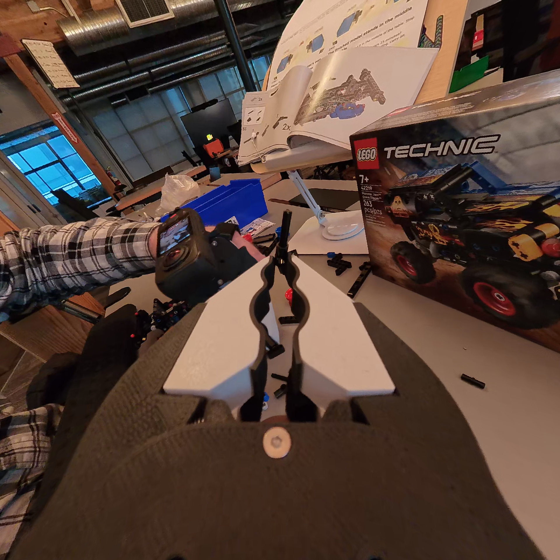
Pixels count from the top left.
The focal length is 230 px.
Is it the spot at (x=41, y=48) or the spot at (x=46, y=144) that's closer to the camera?
A) the spot at (x=46, y=144) B) the spot at (x=41, y=48)
Answer: B
The spot at (x=435, y=4) vs the spot at (x=526, y=215): how much deeper into the scene is the first?
A) 227 millimeters B) 108 millimeters
Answer: B
What is the direct line distance between the spot at (x=435, y=4) and the spot at (x=46, y=144)?
A) 7371 millimeters B) 63976 millimeters C) 31130 millimeters D) 15148 millimeters
Answer: A
Depth comparison between the spot at (x=314, y=316) and the spot at (x=325, y=234): which is farther?
A) the spot at (x=325, y=234) B) the spot at (x=314, y=316)
Answer: A
